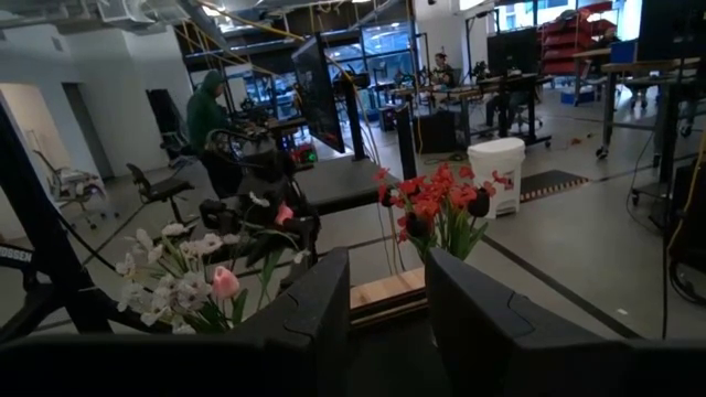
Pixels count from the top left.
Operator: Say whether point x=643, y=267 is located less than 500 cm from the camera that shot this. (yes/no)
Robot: Yes
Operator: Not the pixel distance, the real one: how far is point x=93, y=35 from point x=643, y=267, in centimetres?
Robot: 695 cm
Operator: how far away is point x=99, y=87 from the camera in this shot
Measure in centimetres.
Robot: 538 cm
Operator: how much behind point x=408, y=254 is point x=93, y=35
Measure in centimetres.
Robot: 246 cm
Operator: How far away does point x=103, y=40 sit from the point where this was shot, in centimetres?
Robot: 524 cm
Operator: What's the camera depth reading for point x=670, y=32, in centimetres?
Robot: 243 cm
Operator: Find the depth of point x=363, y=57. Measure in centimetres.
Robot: 560 cm
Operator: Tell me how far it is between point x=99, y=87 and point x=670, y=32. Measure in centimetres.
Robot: 671 cm
